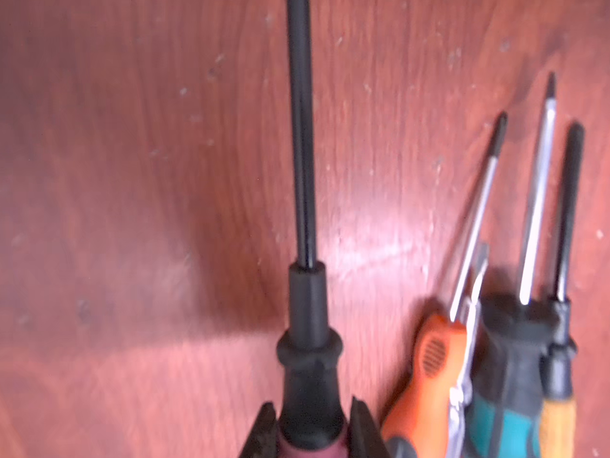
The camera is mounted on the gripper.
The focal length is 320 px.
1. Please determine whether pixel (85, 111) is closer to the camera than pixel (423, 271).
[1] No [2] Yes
2
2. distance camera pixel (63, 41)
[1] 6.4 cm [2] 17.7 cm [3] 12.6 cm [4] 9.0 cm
4
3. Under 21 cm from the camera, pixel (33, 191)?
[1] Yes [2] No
1
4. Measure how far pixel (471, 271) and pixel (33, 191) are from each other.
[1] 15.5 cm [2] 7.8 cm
1
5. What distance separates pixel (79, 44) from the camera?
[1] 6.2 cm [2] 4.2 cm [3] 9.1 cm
3
